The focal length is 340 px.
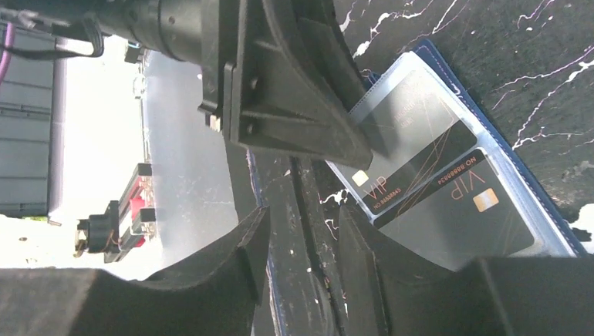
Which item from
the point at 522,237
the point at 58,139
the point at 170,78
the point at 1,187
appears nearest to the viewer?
the point at 522,237

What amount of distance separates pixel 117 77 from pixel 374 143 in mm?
813

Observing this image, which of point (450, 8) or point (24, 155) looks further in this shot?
point (24, 155)

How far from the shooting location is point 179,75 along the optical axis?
24.97 inches

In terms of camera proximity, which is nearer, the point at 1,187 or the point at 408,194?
the point at 408,194

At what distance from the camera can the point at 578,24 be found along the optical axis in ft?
0.484

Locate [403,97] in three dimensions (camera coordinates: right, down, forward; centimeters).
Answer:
(6.3, -4.2, 19.6)

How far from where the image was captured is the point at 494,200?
158mm

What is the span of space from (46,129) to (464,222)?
8.119 ft

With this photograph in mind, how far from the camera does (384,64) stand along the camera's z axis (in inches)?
9.38

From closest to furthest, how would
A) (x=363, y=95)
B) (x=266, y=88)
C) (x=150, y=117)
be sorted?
(x=266, y=88)
(x=363, y=95)
(x=150, y=117)

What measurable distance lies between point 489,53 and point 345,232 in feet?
0.447

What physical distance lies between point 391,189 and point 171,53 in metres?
0.157

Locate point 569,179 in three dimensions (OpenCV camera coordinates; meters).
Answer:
(0.125, 0.005, 0.148)

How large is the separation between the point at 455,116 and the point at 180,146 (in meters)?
0.524

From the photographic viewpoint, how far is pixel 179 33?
0.184 m

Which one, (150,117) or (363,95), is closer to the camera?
(363,95)

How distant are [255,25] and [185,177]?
467mm

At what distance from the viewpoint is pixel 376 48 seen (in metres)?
0.245

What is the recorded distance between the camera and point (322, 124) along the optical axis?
18.7 cm

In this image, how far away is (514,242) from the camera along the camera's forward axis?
0.488 ft

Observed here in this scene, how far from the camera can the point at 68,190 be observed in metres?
1.942

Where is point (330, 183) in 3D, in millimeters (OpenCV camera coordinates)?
(29, 13, 281)
